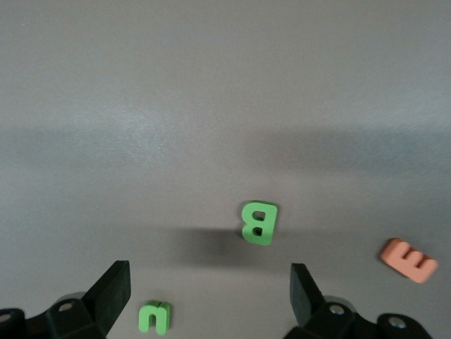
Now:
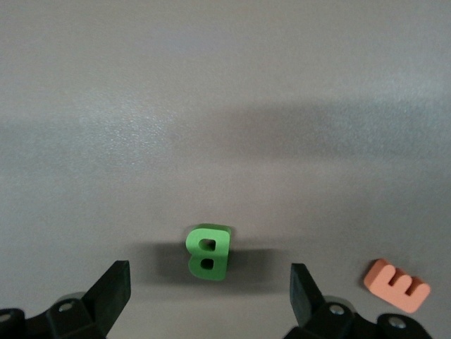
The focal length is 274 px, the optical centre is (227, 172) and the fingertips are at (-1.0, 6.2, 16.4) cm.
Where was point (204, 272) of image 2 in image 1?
[254, 238]
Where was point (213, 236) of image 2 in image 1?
[263, 209]
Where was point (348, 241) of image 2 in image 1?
[370, 223]
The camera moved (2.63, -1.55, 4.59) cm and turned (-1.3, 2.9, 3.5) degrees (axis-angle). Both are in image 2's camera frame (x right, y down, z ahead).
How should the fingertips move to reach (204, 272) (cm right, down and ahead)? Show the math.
In image 1: (254, 238)
Lens distortion: small
Without the rotation = (254, 238) rotated by (1.3, -2.9, -3.5) degrees = (244, 230)
Disparity in y = 230 - 272 = -42 px
Pixels from centre = 230 - 172 = 58 px
Depth = (focal length * move down - pixels from centre * move ahead) / disparity = (274 * (-1.55) - 58 * 4.59) / (-42) = (-424.7 - 266.22) / (-42) = -690.92 / (-42) = 16.5 cm
Right of the camera = (x - centre x) * depth / focal length = (204 - 227) * 16.5 / 274 = -1.4 cm
Down from the camera = (y - centre y) * depth / focal length = (272 - 172) * 16.5 / 274 = 6.0 cm
Offset = (right, down, depth) - fingertips = (-1.4, 6.0, 16.5) - (-1.0, 6.2, 16.4) = (-0.4, -0.2, 0.1) cm
If I closed now, would that point be between the fingertips? yes
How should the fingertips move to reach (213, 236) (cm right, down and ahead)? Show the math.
In image 1: (263, 209)
Lens distortion: small
Without the rotation = (263, 209) rotated by (1.3, -2.9, -3.5) degrees = (251, 201)
Disparity in x = 251 - 213 = 38 px
Pixels from centre = 251 - 227 = 24 px
Depth = (focal length * move right - pixels from centre * move ahead) / disparity = (274 * 2.63 - 24 * 4.59) / 38 = (720.62 - 110.16) / 38 = 610.46 / 38 = 16.1 cm
Right of the camera = (x - centre x) * depth / focal length = (213 - 227) * 16.1 / 274 = -0.8 cm
Down from the camera = (y - centre y) * depth / focal length = (236 - 172) * 16.1 / 274 = 3.8 cm
Offset = (right, down, depth) - fingertips = (-0.8, 3.8, 16.1) - (-1.0, 6.2, 16.4) = (0.2, -2.4, -0.3) cm
If I closed now, would that point be between the fingertips? no
